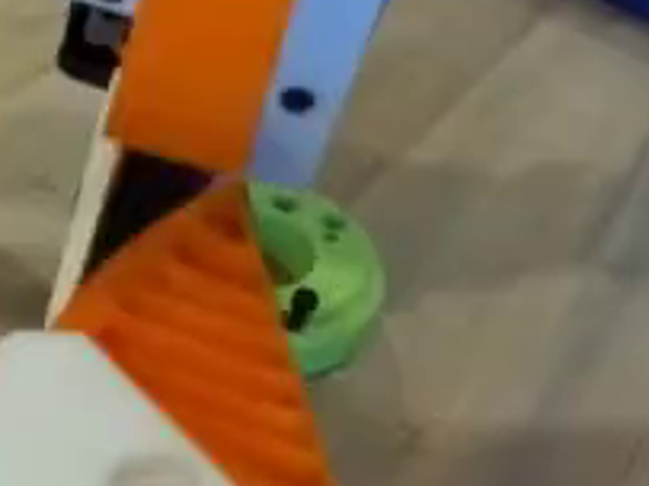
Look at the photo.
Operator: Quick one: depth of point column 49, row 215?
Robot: About 16.4 inches.
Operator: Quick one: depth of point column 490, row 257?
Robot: About 18.1 inches.
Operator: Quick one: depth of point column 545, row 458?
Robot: About 15.1 inches.
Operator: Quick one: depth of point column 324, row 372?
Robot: About 15.2 inches.
